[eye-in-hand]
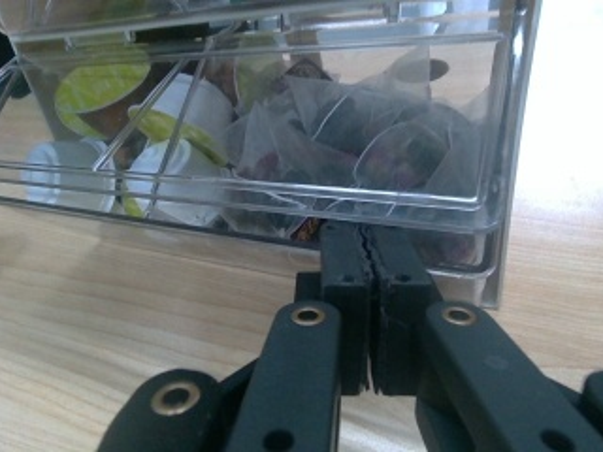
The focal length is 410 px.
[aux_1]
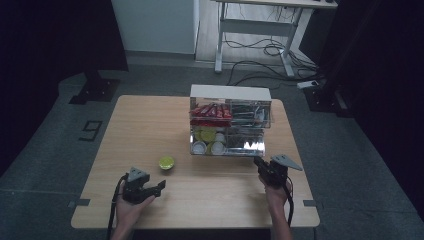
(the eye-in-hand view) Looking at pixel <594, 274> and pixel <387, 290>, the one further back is pixel <594, 274>.
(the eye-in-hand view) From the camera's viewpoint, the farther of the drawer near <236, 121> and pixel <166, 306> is pixel <166, 306>.
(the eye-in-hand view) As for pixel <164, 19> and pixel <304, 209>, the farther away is pixel <164, 19>.
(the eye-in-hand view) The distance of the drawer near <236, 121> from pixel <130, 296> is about 125 millimetres.
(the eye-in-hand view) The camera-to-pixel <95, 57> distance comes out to 224 millimetres.
